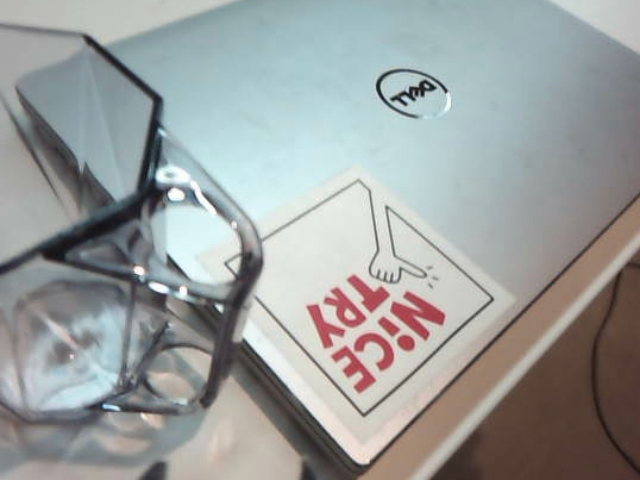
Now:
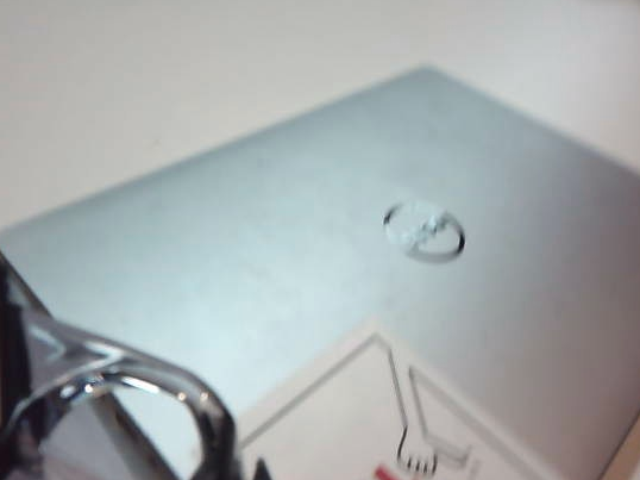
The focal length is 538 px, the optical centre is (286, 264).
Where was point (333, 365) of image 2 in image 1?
[320, 199]
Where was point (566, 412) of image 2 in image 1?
[519, 245]
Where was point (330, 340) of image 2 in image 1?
[318, 179]
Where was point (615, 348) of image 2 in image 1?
[573, 199]
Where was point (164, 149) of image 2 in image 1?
[171, 13]
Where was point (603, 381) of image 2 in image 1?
[557, 224]
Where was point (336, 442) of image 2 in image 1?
[317, 256]
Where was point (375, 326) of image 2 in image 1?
[358, 174]
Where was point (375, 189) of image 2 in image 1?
[371, 55]
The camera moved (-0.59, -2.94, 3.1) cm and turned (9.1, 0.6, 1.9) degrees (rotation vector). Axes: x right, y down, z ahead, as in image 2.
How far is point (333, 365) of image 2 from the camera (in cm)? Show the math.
Same point in image 1: (320, 199)
Lens distortion: small
Corrected for the turn = (320, 199) rotated by (-9.1, -0.6, -1.9) degrees = (313, 284)
Disparity in y = 284 − 365 = -81 px
Pixels from centre = 284 − 264 = 20 px
Depth = (focal length × move down − pixels from centre × move ahead) / disparity = (538 × (-2.94) − 20 × 3.1) / (-81) = (-1581.72 − 62) / (-81) = -1643.72 / (-81) = 20.3 cm
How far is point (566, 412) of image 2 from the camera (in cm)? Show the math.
Same point in image 1: (519, 245)
Lens distortion: small
Corrected for the turn = (519, 245) rotated by (-9.1, -0.6, -1.9) degrees = (514, 323)
Disparity in y = 323 − 412 = -89 px
Pixels from centre = 323 − 264 = 59 px
Depth = (focal length × move down − pixels from centre × move ahead) / disparity = (538 × (-2.94) − 59 × 3.1) / (-89) = (-1581.72 − 182.9) / (-89) = -1764.62 / (-89) = 19.8 cm
